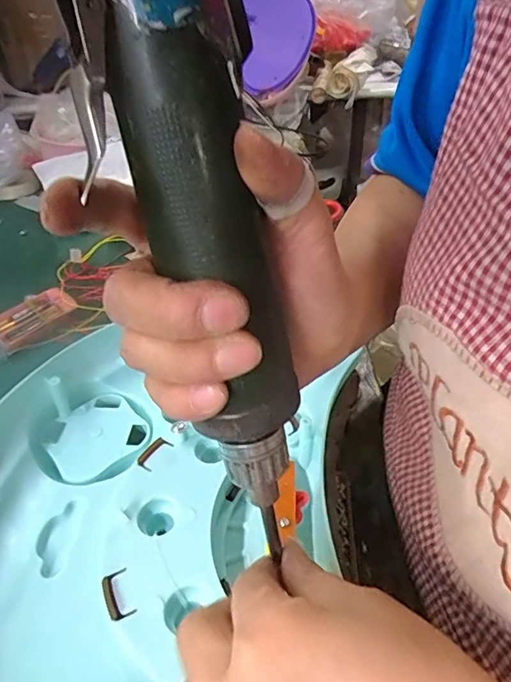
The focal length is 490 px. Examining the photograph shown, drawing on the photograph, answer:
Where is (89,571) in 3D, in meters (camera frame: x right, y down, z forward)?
(-0.081, 0.111, 0.255)

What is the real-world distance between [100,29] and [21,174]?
0.707 m

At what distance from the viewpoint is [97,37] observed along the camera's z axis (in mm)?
133

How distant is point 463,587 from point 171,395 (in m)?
0.141

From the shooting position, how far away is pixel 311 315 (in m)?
0.188

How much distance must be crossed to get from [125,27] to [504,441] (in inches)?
7.15

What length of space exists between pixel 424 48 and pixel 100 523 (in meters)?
0.319

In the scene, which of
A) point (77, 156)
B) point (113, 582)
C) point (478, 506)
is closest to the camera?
point (478, 506)

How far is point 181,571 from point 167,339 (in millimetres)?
149

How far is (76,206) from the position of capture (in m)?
0.142

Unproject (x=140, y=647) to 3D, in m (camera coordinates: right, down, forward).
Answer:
(-0.049, 0.131, 0.229)

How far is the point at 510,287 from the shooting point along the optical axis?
0.155 metres

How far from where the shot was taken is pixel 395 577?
29.3cm

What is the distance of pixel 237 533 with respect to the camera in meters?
0.290

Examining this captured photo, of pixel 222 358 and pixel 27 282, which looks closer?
pixel 222 358

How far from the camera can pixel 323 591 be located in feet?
0.619

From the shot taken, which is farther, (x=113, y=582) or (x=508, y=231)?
(x=113, y=582)

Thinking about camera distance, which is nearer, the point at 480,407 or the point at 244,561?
the point at 480,407

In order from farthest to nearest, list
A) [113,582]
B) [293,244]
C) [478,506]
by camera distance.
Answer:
[113,582] > [478,506] > [293,244]

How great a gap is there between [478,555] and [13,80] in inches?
48.20

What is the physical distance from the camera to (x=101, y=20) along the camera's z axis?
13.1 cm

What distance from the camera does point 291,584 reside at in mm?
198

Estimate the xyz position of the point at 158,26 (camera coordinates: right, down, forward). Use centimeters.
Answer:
(-2.7, -8.9, 13.1)
